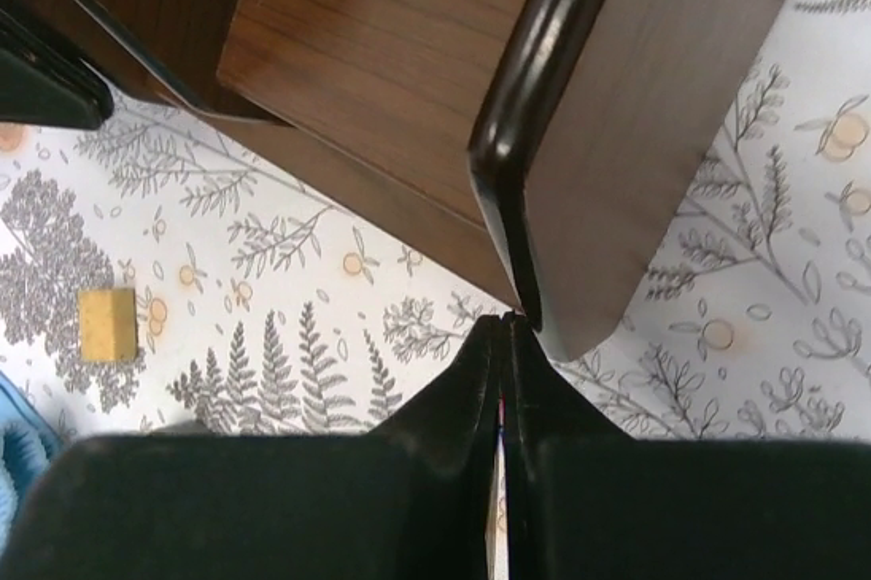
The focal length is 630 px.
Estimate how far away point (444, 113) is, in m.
0.122
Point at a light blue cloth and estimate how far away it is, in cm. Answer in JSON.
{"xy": [29, 440], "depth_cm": 27.9}
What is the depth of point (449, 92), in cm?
12.1
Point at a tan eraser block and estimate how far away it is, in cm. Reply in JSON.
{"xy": [107, 317], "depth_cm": 27.4}
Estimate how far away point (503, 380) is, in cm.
10.2
